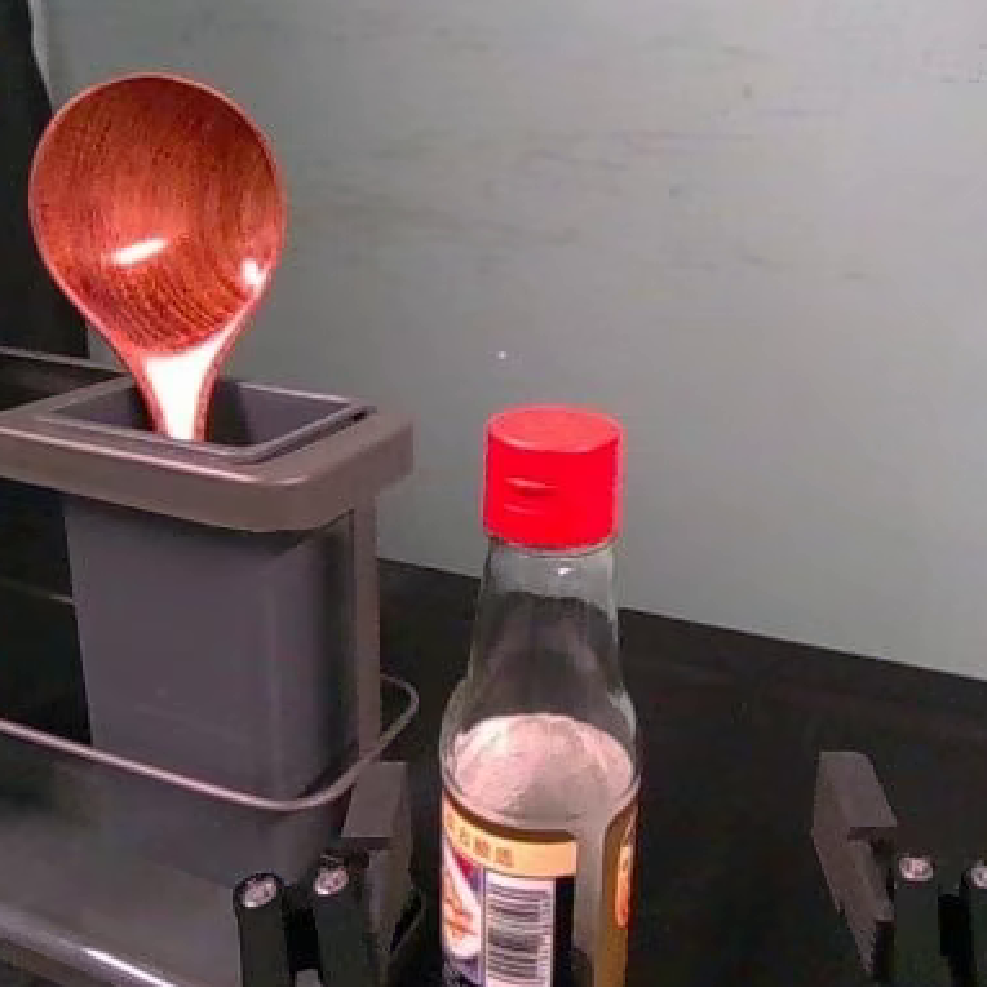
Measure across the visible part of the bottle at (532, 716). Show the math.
Actual span ≈ 4.3 cm
Opposite edges: (445, 717), (633, 715)
Span in the image = sqrt((633 - 445)^2 + (717 - 715)^2) = 188 px
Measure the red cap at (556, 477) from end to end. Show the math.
Actual span ≈ 2.7 cm
Opposite edges: (488, 474), (619, 480)
Span in the image = sqrt((619 - 488)^2 + (480 - 474)^2) = 131 px
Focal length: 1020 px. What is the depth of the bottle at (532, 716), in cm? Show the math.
Distance = focal length * actual span / span in the image = 1020 * 4.3 / 188 = 23.3 cm
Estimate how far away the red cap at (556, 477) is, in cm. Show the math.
Distance = focal length * actual span / span in the image = 1020 * 2.7 / 131 = 21.0 cm
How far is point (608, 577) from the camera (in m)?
0.221
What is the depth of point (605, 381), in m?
0.802
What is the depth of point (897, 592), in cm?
76.7
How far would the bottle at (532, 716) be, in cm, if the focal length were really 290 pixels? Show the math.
Distance = focal length * actual span / span in the image = 290 * 4.3 / 188 = 6.6 cm
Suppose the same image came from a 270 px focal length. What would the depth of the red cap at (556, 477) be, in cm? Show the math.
Distance = focal length * actual span / span in the image = 270 * 2.7 / 131 = 5.6 cm
